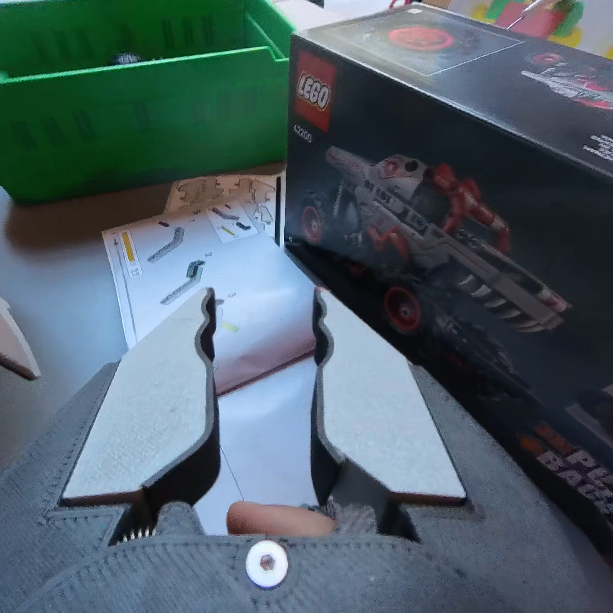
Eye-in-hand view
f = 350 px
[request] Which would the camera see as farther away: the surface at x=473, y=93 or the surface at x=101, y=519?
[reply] The surface at x=473, y=93.
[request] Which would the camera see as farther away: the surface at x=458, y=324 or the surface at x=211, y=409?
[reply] The surface at x=458, y=324.
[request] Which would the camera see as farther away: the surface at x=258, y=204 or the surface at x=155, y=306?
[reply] The surface at x=258, y=204.
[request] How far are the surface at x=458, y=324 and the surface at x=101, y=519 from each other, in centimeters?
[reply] 17.0 cm.
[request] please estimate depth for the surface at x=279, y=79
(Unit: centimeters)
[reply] 30.1 cm.
